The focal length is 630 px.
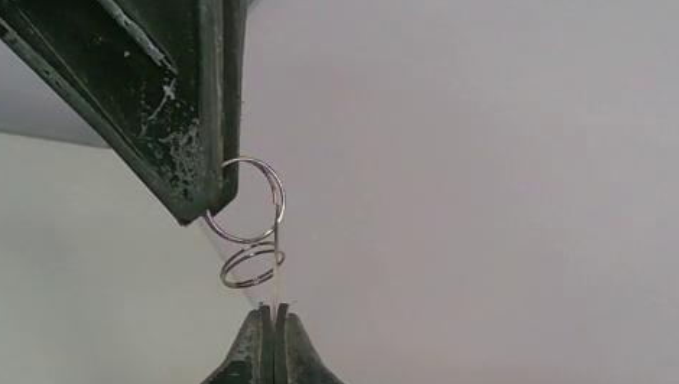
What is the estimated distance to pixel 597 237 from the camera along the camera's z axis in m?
0.703

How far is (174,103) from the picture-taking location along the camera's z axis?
0.507 ft

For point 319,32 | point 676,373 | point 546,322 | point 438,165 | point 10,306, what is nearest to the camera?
point 10,306

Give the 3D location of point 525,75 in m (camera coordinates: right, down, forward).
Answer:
(0.209, -0.130, 0.747)

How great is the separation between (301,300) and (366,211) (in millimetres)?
161

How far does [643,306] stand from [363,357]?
0.333 metres

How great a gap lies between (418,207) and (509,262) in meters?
0.128

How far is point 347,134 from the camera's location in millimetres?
842

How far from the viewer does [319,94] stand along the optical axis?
2.830 feet

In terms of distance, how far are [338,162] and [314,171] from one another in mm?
38

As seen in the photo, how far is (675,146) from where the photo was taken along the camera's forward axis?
0.678 m

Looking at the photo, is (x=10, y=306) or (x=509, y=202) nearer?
(x=10, y=306)

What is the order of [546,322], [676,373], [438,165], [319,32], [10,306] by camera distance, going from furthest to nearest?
1. [319,32]
2. [438,165]
3. [546,322]
4. [676,373]
5. [10,306]

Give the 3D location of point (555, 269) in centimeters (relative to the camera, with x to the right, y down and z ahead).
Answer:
(24.1, 8.8, 71.9)

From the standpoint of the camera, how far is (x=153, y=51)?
0.152 meters

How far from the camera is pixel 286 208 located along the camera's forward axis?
34.50 inches

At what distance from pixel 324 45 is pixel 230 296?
14.47 inches

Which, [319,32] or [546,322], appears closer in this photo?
[546,322]

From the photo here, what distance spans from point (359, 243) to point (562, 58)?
0.322 m

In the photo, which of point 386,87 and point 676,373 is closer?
point 676,373

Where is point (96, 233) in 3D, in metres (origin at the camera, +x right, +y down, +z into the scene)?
(-0.301, 0.050, 0.745)

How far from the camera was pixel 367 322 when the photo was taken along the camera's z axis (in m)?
0.814

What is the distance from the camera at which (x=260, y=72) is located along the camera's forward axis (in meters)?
0.908
